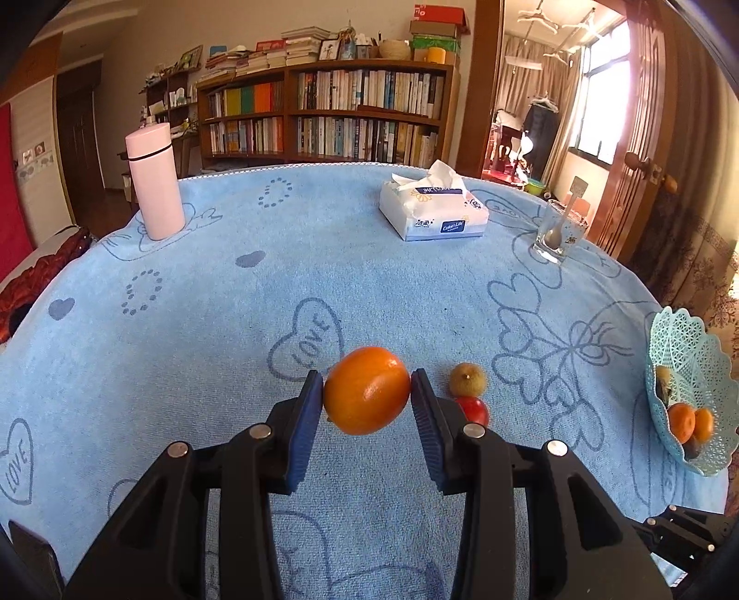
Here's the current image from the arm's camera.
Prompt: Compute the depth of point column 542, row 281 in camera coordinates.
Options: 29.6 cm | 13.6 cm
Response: 29.6 cm

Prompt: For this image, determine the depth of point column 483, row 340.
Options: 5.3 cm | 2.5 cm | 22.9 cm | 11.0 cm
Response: 22.9 cm

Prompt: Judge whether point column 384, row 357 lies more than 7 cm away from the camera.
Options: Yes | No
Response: Yes

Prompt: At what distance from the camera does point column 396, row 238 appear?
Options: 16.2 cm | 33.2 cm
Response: 33.2 cm

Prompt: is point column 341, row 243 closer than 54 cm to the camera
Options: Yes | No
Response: Yes

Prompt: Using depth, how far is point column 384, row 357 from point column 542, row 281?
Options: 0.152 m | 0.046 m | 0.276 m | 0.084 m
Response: 0.276 m

